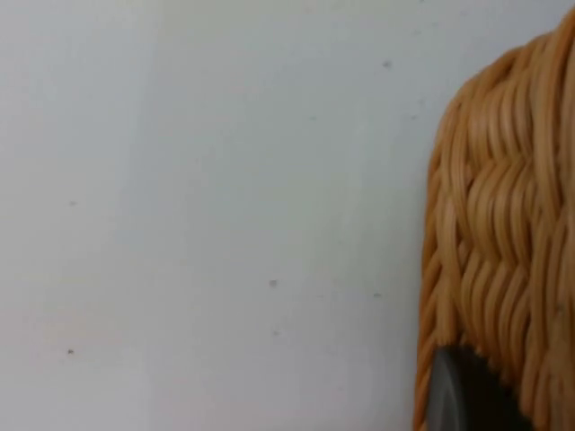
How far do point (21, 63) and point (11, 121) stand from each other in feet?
0.048

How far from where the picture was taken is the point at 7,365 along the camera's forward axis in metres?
0.143

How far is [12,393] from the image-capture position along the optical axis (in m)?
0.144

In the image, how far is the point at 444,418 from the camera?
0.107 meters

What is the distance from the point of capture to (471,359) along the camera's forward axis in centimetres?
10.9

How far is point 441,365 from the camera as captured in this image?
11.1cm

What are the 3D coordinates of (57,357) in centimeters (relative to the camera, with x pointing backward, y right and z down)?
(-14.8, -6.2, 3.5)

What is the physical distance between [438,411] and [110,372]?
0.298ft

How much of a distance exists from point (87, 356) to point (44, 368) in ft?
0.036

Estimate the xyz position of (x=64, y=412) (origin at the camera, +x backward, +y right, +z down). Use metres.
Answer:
(-0.150, -0.061, 0.050)

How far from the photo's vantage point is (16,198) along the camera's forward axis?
0.140 meters

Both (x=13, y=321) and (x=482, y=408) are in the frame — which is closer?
(x=482, y=408)

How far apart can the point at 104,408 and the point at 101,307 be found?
28 mm

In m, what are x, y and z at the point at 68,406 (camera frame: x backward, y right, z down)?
(-0.150, -0.060, 0.049)

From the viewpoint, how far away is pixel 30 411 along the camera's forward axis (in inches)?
5.74

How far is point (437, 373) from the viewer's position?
0.373ft

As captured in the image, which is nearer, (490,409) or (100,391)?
(490,409)

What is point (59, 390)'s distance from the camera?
0.489ft

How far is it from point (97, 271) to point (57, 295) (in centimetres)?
1.1

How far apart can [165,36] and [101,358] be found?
0.091 m
